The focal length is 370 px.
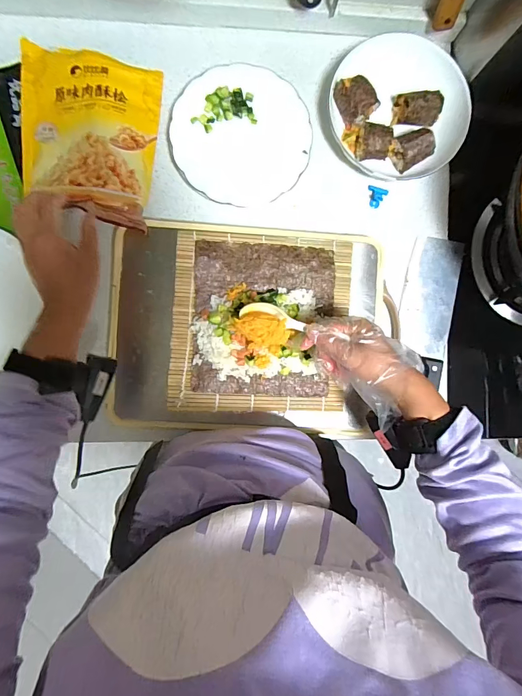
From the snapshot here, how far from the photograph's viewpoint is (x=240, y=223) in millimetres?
534

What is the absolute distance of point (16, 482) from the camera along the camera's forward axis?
1.018ft

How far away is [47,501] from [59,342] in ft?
0.477

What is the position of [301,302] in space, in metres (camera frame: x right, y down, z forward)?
(0.053, -0.061, 0.499)

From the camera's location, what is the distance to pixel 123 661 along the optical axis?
0.646 ft

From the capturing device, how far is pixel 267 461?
0.397 meters

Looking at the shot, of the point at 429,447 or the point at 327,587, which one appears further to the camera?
the point at 429,447

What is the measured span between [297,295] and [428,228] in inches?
9.02

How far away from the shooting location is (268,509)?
1.029 ft

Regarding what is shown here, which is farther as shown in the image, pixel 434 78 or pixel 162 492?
pixel 434 78

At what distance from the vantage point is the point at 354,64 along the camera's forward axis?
1.682ft

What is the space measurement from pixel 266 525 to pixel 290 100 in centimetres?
54.1

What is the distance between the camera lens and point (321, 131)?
1.754ft

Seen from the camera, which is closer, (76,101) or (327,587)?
(327,587)

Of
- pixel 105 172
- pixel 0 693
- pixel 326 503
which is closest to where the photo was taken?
pixel 0 693

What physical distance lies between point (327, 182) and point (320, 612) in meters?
0.507

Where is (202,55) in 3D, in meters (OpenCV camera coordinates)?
(-0.084, -0.417, 0.534)

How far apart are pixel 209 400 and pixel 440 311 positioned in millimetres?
350

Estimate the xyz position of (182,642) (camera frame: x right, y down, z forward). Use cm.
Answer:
(-4.4, 16.3, 20.8)

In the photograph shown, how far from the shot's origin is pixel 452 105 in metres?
0.521

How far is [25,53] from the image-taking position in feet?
1.617

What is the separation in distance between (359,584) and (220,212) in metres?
0.466

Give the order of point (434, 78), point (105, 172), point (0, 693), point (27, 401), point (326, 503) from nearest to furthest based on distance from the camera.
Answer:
point (0, 693), point (27, 401), point (326, 503), point (105, 172), point (434, 78)
